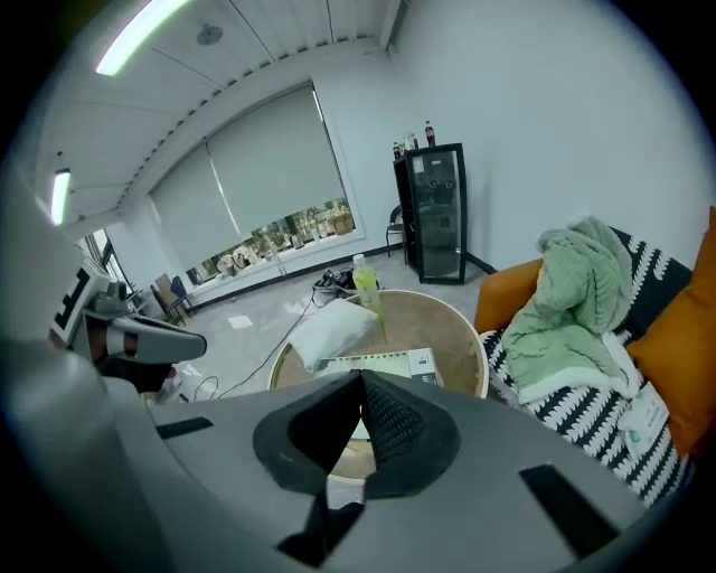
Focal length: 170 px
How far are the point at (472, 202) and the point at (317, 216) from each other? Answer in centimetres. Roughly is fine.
194 centimetres

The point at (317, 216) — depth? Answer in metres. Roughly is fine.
2.28 metres

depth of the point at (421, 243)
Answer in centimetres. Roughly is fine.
129 centimetres

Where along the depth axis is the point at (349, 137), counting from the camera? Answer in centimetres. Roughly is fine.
168 centimetres

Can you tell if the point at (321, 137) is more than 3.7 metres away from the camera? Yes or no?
no

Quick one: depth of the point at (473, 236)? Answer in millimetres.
1412 millimetres

